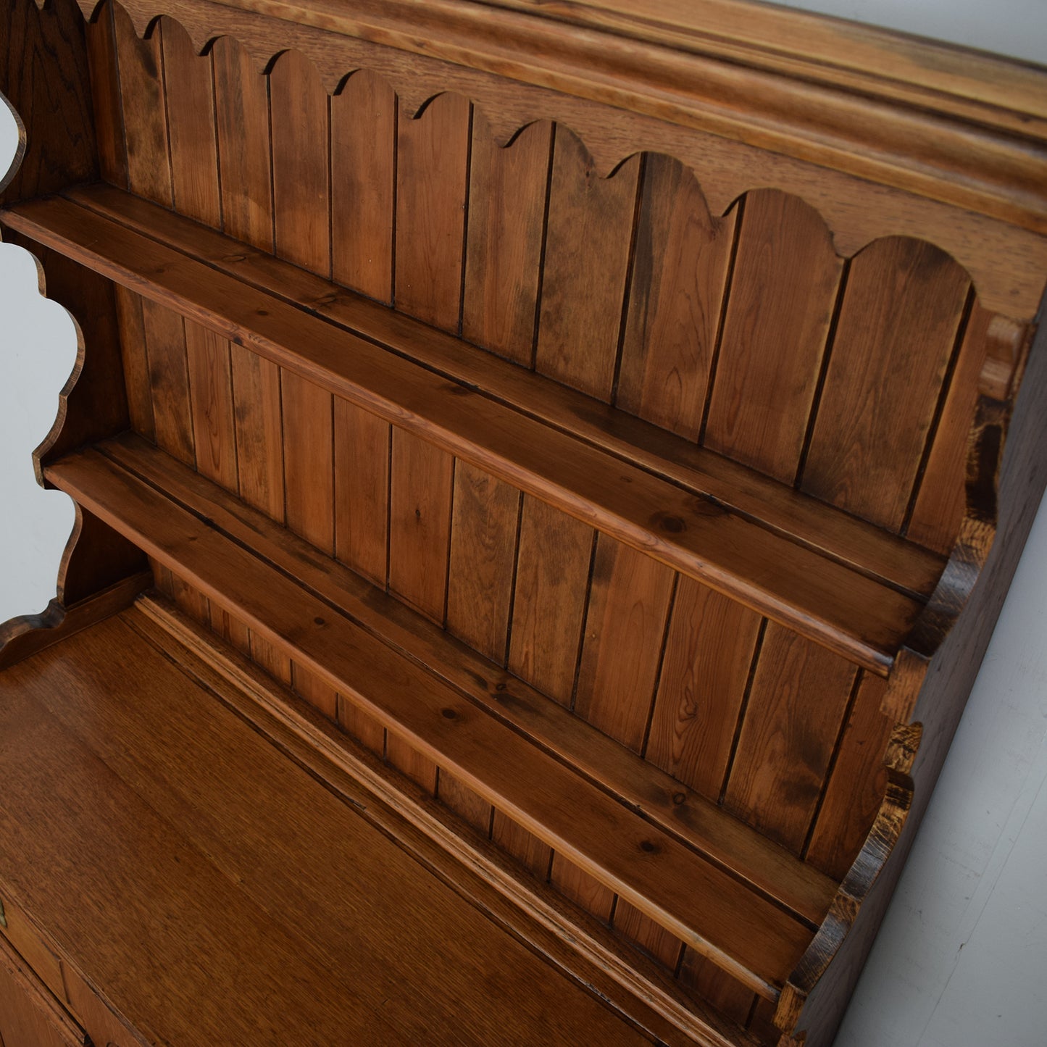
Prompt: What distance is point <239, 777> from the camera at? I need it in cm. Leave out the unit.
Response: 247.7

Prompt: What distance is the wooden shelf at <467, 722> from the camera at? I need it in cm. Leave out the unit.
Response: 210.4

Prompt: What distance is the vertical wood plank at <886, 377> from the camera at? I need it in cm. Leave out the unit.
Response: 166.4

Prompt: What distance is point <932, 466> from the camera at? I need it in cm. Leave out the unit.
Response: 166.1

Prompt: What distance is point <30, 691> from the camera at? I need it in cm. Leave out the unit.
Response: 262.3

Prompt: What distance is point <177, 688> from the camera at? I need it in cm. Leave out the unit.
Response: 265.0

